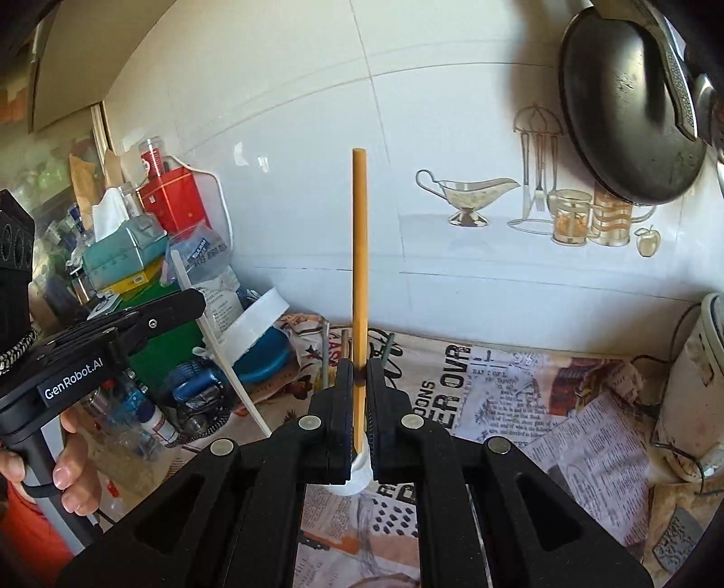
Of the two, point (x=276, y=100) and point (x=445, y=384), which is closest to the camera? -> point (x=276, y=100)
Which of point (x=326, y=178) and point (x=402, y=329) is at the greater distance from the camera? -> point (x=402, y=329)
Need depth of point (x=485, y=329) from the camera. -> 0.420 m
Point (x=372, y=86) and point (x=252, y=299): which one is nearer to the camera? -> point (x=372, y=86)
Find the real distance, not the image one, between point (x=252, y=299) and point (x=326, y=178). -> 0.251 m
